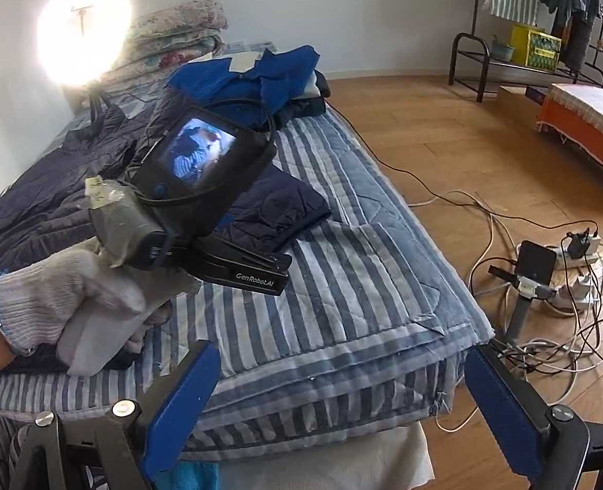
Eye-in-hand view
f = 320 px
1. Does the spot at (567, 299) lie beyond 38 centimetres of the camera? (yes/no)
Yes
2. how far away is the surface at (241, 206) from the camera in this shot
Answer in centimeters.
37.3
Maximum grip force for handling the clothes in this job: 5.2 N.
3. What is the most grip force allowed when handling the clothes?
The maximum grip force allowed is 5.2 N.
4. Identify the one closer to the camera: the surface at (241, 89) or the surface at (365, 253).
surface at (365, 253)
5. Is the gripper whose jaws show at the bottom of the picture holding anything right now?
No, its jaws are spread apart with nothing gripped between them.
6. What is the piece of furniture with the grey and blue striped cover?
It is a bed with striped bedding.
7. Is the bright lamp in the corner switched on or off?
It is switched on and glowing brightly.
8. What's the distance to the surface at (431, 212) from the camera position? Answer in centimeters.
85.1
